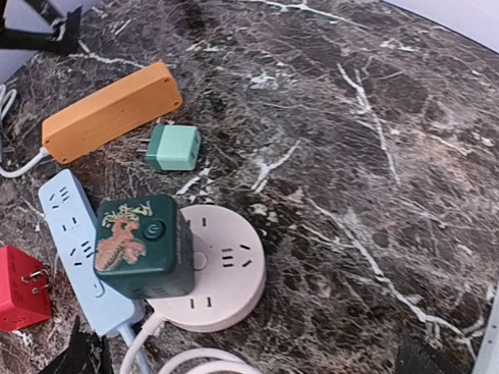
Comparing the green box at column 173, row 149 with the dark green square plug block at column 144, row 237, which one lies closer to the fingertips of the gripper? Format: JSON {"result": "dark green square plug block"}
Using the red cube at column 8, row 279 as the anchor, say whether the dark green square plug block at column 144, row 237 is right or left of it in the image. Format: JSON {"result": "right"}
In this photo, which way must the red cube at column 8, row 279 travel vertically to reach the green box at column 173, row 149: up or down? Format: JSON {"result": "up"}
